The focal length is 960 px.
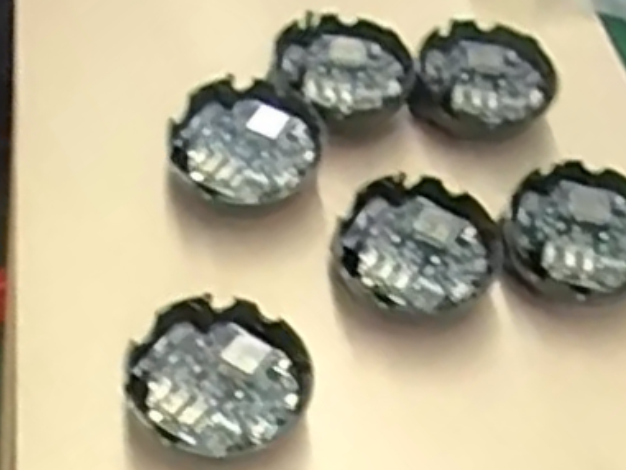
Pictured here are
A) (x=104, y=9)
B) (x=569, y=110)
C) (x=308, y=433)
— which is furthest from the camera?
(x=104, y=9)

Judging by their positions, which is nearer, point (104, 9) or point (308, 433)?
point (308, 433)

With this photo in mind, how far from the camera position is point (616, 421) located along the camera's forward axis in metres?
0.407

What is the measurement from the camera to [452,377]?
417 mm

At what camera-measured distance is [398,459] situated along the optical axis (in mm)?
390

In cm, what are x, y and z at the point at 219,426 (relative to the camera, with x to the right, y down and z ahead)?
(-3.5, 7.2, 35.8)

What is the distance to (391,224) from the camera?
1.410 feet

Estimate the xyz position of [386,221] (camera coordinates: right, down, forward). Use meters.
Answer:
(0.033, -0.006, 0.430)

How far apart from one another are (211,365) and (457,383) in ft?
0.361

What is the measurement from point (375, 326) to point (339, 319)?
1.6 cm

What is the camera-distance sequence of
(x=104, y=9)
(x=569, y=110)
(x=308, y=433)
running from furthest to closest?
(x=104, y=9)
(x=569, y=110)
(x=308, y=433)

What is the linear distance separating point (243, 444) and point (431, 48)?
0.805ft

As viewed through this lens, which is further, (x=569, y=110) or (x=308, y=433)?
(x=569, y=110)

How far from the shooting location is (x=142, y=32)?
23.11 inches

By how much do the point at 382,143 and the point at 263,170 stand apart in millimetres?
85

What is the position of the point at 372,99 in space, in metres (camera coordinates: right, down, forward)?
(0.029, -0.066, 0.475)

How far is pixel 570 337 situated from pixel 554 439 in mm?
53

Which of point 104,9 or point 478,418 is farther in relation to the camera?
point 104,9

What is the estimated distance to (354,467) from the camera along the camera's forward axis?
385 mm

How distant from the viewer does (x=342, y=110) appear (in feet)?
1.544

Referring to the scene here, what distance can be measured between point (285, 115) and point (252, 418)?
0.161 metres

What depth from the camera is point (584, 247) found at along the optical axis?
0.430 m

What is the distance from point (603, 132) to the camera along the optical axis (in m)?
0.513
